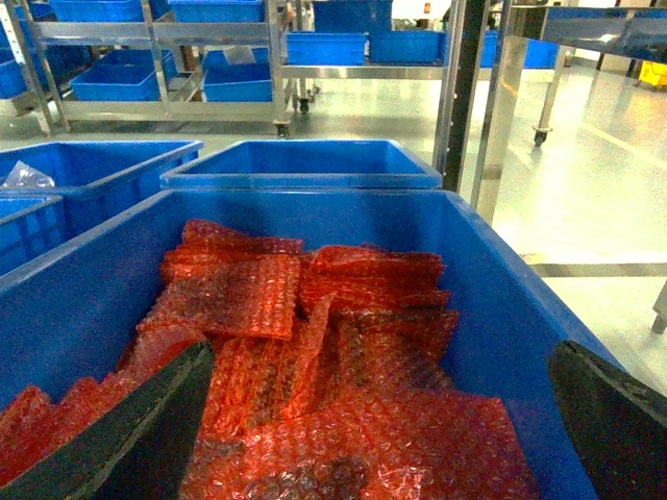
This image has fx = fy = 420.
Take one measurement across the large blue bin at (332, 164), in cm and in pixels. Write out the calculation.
Real span ≈ 34.9 cm
Edges: (188, 164), (425, 164)
Apparent span = 425 - 188 = 237 px
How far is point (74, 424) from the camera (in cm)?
22.7
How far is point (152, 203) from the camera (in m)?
0.44
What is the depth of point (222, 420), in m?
0.27
